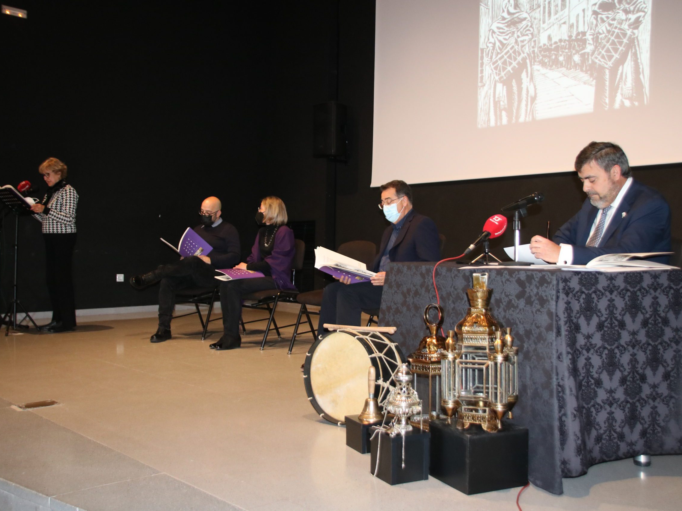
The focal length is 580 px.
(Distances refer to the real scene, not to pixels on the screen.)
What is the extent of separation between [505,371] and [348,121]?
599 cm

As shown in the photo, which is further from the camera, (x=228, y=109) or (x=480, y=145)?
(x=228, y=109)

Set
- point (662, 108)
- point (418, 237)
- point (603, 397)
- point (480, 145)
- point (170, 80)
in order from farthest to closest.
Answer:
point (170, 80)
point (480, 145)
point (662, 108)
point (418, 237)
point (603, 397)

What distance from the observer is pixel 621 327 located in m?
1.96

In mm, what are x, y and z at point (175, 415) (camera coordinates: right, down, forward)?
(-763, 737, 2659)

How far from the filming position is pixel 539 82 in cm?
523

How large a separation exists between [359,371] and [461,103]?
426 cm

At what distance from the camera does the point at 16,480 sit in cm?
187

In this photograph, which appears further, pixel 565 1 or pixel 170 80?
pixel 170 80

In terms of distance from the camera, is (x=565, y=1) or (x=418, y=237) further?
(x=565, y=1)

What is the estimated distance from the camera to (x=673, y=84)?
4.51m

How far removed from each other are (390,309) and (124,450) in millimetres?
1212

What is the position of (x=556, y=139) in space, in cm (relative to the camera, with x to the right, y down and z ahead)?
(192, -103, 516)

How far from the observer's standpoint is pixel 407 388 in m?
1.96

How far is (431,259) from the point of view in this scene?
11.1 ft

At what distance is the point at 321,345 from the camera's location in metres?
2.49

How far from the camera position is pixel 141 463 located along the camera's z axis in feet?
6.61

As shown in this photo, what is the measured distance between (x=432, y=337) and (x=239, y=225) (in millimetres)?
6238

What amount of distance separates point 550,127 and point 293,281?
8.80 ft

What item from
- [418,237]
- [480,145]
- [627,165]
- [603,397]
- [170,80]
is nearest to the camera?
[603,397]

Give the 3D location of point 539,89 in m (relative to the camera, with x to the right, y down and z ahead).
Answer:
(1.80, -1.50, 5.24)

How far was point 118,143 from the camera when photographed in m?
6.87

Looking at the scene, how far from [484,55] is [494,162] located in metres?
1.06
